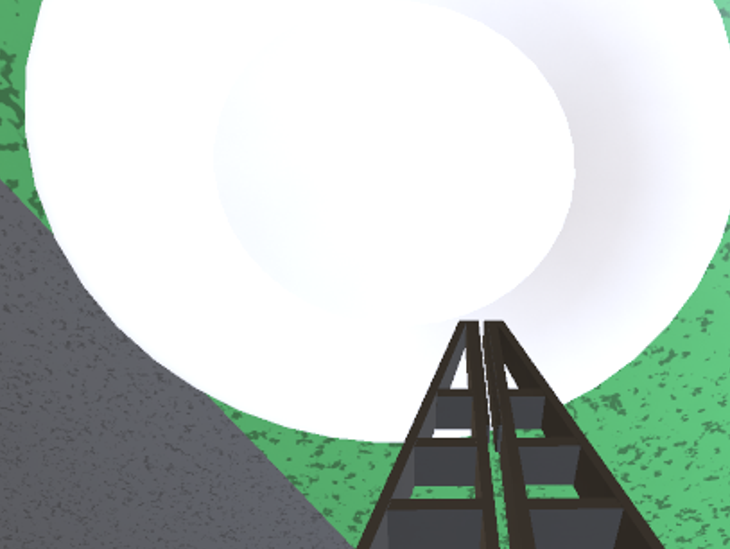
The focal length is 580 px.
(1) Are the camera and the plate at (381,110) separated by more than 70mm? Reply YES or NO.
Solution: YES.
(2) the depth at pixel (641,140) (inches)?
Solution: 5.6
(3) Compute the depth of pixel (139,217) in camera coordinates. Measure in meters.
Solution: 0.168
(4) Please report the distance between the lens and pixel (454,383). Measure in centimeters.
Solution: 19.5
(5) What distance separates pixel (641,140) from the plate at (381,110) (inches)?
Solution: 2.7
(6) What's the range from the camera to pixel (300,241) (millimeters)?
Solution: 178
